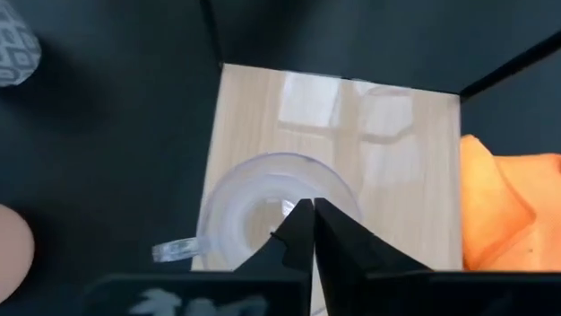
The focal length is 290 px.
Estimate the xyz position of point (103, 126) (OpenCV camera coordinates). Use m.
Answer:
(-0.159, -0.029, 0.260)

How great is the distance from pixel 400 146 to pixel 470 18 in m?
0.207

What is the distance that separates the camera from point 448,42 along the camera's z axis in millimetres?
311

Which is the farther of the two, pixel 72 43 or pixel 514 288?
pixel 72 43

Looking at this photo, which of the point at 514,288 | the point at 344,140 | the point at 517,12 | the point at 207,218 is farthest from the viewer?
the point at 517,12

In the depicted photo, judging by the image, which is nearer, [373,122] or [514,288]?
[514,288]

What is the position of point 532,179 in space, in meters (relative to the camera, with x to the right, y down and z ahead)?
(0.240, 0.021, 0.269)

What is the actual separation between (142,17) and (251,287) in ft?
1.062

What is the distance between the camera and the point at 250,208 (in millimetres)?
210

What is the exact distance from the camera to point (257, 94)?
0.750 ft

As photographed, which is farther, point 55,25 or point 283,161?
point 55,25

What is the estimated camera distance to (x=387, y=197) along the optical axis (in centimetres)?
22.1

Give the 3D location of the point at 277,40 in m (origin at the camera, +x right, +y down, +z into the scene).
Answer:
(-0.003, -0.118, 0.294)

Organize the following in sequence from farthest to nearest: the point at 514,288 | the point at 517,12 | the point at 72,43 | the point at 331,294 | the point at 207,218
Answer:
the point at 517,12
the point at 72,43
the point at 207,218
the point at 331,294
the point at 514,288

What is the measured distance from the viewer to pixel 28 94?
260 millimetres

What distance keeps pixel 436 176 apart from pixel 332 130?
0.300ft

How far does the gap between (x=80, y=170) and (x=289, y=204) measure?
7.29 inches

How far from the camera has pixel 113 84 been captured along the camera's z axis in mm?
269

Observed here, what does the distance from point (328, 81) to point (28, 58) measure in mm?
256

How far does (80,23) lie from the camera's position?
27.9 cm

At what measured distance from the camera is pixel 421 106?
0.795 feet

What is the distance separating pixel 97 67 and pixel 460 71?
363 millimetres

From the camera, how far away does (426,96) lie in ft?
0.803
